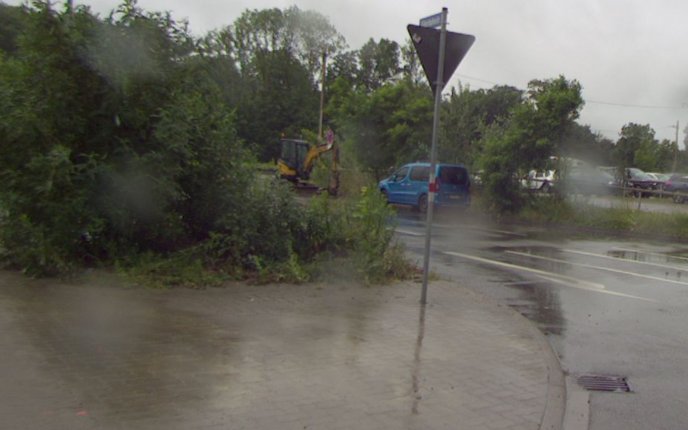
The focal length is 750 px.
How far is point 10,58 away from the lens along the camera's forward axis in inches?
381

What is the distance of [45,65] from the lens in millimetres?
9090

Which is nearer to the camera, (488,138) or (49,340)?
(49,340)

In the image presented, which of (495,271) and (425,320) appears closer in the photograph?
(425,320)

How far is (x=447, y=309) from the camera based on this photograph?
26.7 feet

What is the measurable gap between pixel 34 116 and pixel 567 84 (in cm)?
2011

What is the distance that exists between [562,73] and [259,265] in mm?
18858

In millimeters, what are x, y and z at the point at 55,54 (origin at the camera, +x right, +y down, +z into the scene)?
(-3026, -1665, 8786)

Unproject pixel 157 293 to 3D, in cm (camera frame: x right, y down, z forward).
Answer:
(-184, 76, 813)

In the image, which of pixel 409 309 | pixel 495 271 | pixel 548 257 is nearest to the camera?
pixel 409 309

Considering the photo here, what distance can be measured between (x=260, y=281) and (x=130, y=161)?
6.24ft

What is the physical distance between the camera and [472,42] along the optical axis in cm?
851

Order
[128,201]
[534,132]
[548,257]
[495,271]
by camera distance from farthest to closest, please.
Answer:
[534,132] → [548,257] → [495,271] → [128,201]

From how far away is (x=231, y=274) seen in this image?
31.1 ft

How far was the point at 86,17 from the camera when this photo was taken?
9.83m

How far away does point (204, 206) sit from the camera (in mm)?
10261

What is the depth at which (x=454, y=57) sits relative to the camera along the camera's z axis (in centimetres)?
847

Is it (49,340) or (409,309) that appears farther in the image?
(409,309)

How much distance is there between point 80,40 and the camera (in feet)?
31.9

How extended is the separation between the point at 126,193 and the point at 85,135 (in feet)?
3.68

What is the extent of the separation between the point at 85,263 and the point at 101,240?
1.61ft

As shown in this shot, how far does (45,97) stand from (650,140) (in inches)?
2673

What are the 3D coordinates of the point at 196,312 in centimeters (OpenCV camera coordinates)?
(-131, 87, 732)
